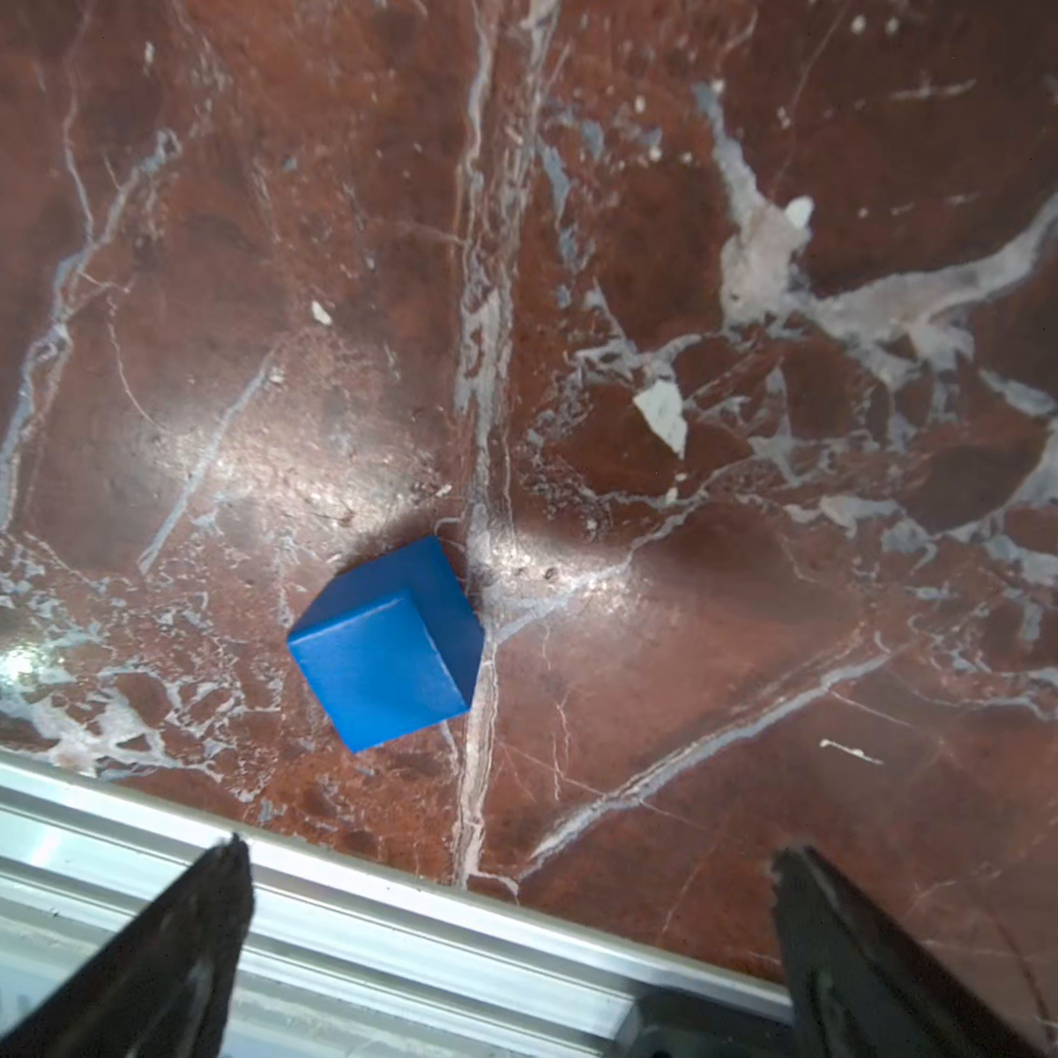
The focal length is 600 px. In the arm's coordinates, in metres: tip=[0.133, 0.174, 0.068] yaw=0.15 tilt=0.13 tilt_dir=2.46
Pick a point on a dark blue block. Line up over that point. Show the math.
Dark blue block: pixel (387, 641)
Spot straight below the gripper: (534, 643)
Error right in the image ≈ -0.029 m
Error up in the image ≈ 0.016 m
Image right, in the arm's axes = (cos(yaw), sin(yaw)) = (cos(0.15), sin(0.15)) = (0.989, 0.149)
Image up, in the arm's axes = (-sin(yaw), cos(yaw)) = (-0.149, 0.989)
Move = error right × image right + error up × image up = -0.029 × (0.989, 0.149) + 0.016 × (-0.149, 0.989) = (-0.031, 0.012) m
New position = tip + move = (0.133, 0.174) + (-0.031, 0.012) = (0.102, 0.186) m
Length of the move = √((-0.031)² + 0.012²) = 0.033 m
Already lined up (within 0.02 m)? 0.033 ≥ 0.02, so no
